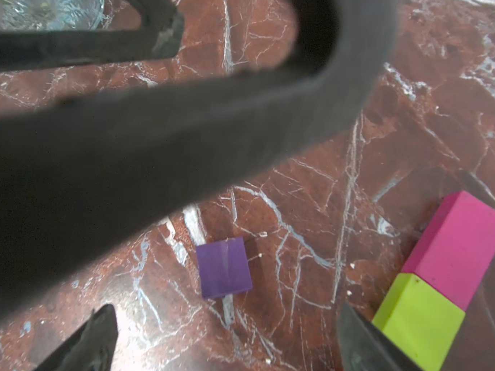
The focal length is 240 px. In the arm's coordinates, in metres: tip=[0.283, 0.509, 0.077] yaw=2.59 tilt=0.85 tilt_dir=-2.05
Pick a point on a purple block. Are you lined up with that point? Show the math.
Purple block: pixel (222, 260)
Where the gripper would land if it went straight down: (235, 301)
Error right in the picture ≈ -0.006 m
Error up in the picture ≈ 0.022 m
Picture right, in the arm's axes = (cos(yaw), sin(yaw)) = (cos(2.59), sin(2.59)) = (-0.852, 0.524)
Picture up, in the arm's axes = (-sin(yaw), cos(yaw)) = (-0.524, -0.852)
Move = error right × picture right + error up × picture up = -0.006 × (-0.852, 0.524) + 0.022 × (-0.524, -0.852) = (-0.006, -0.022) m
Goal = tip + move = (0.283, 0.509) + (-0.006, -0.022) = (0.277, 0.487) m
Distance to move = √((-0.006)² + (-0.022)²) = 0.023 m
Lined up (within 0.02 m)? 0.023 ≥ 0.02, so no
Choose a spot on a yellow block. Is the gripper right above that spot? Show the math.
Yellow block: pixel (417, 317)
Where the gripper would land if it went straight down: (235, 301)
Error right in the picture ≈ 0.098 m
Error up in the picture ≈ -0.005 m
Picture right, in the arm's axes = (cos(yaw), sin(yaw)) = (cos(2.59), sin(2.59)) = (-0.852, 0.524)
Picture up, in the arm's axes = (-sin(yaw), cos(yaw)) = (-0.524, -0.852)
Move = error right × picture right + error up × picture up = 0.098 × (-0.852, 0.524) + (-0.005) × (-0.524, -0.852) = (-0.081, 0.056) m
Goal = tip + move = (0.283, 0.509) + (-0.081, 0.056) = (0.202, 0.565) m
Distance to move = √((-0.081)² + 0.056²) = 0.098 m
Lined up (within 0.02 m)? 0.098 ≥ 0.02, so no
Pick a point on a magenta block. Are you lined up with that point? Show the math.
Magenta block: pixel (458, 243)
Where the gripper would land if it went straight down: (235, 301)
Error right in the picture ≈ 0.130 m
Error up in the picture ≈ 0.031 m
Picture right, in the arm's axes = (cos(yaw), sin(yaw)) = (cos(2.59), sin(2.59)) = (-0.852, 0.524)
Picture up, in the arm's axes = (-sin(yaw), cos(yaw)) = (-0.524, -0.852)
Move = error right × picture right + error up × picture up = 0.130 × (-0.852, 0.524) + 0.031 × (-0.524, -0.852) = (-0.127, 0.042) m
Goal = tip + move = (0.283, 0.509) + (-0.127, 0.042) = (0.156, 0.551) m
Distance to move = √((-0.127)² + 0.042²) = 0.134 m
Lined up (within 0.02 m)? 0.134 ≥ 0.02, so no
